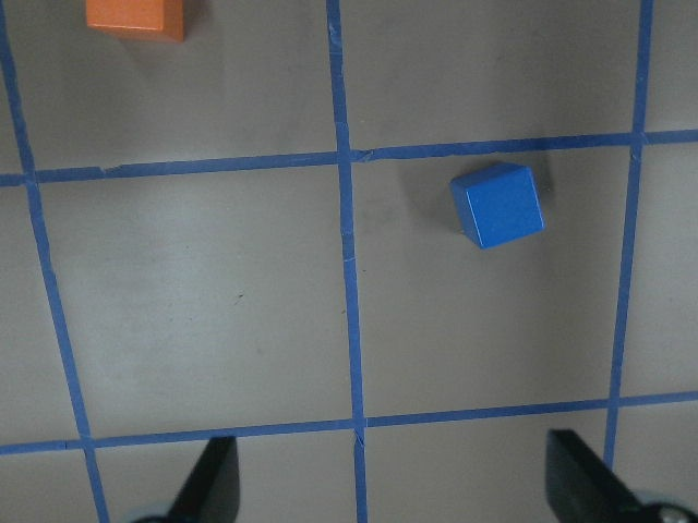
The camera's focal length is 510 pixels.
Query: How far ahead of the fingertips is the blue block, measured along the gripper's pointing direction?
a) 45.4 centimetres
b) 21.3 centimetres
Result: b
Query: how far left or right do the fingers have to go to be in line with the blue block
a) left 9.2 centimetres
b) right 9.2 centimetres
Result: b
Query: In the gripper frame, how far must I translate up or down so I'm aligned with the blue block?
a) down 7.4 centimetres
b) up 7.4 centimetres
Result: b
